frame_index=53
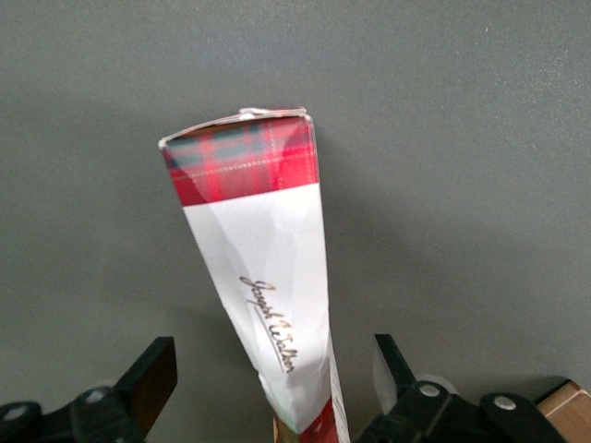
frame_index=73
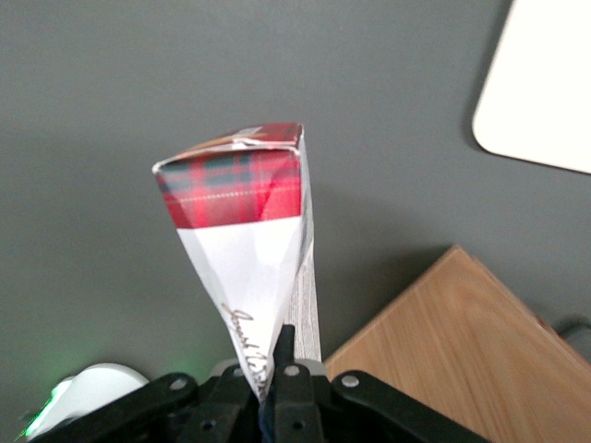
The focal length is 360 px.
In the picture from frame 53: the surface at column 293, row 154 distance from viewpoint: 9 centimeters
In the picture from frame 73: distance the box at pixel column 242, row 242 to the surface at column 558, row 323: 53 centimeters
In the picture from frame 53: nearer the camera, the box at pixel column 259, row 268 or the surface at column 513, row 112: the box at pixel column 259, row 268
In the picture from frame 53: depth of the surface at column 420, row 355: 23 centimeters
